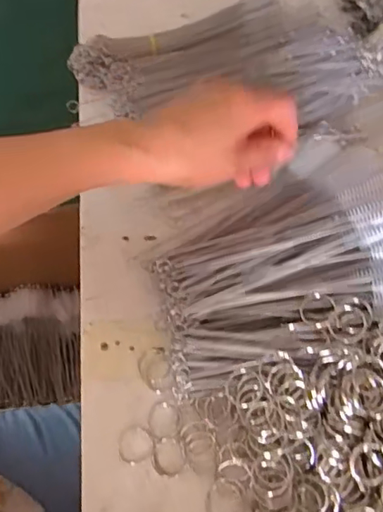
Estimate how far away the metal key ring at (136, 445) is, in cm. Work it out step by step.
Edges: (135, 426), (135, 463)
Real size ≈ 2.6 cm
Apparent size = 463 - 426 = 37 px
Focal length ≈ 530 px
Depth = focal length × real size / apparent size = 530 × 2.6 / 37 = 37.2 cm
